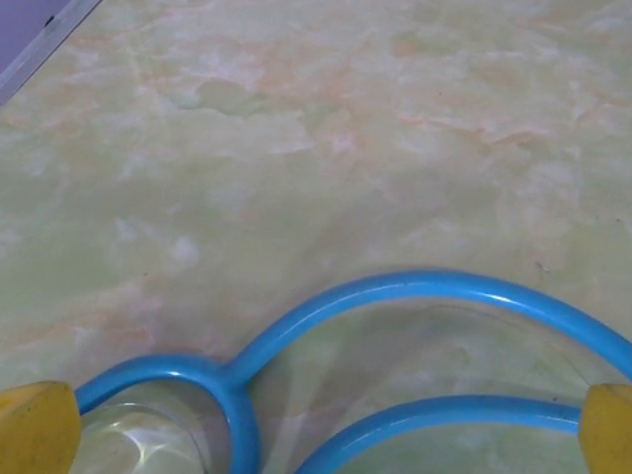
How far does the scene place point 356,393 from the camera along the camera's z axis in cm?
16.3

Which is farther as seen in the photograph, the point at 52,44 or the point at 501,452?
the point at 52,44

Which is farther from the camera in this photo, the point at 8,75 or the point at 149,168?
the point at 8,75

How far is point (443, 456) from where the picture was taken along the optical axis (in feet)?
0.491

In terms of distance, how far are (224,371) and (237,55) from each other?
0.633 ft

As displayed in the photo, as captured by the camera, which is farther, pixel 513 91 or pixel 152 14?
pixel 152 14

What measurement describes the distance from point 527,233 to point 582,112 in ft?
0.289

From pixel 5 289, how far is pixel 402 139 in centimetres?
17.8

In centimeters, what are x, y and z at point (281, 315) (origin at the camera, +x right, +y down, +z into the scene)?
(-1.2, 2.8, 18.2)

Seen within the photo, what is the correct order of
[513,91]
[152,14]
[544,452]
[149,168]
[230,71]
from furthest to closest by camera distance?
[152,14], [230,71], [513,91], [149,168], [544,452]

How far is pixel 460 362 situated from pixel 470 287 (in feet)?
0.083

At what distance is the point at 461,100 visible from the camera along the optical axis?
9.98 inches

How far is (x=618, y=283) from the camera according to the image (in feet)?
0.605

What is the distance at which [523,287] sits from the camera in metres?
0.170

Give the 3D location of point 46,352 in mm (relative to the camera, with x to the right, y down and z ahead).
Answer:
(-94, 40, 177)

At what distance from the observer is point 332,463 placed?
0.477 ft

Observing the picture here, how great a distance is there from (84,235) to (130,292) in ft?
0.124

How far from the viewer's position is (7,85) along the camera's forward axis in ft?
1.038

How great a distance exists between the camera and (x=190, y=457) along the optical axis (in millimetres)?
150

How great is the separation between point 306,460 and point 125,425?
0.056 metres

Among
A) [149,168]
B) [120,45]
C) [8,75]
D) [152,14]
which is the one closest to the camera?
[149,168]

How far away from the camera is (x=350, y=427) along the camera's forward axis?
15.5 cm

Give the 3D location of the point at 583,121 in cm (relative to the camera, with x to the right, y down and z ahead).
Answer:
(13.0, -5.6, 24.0)
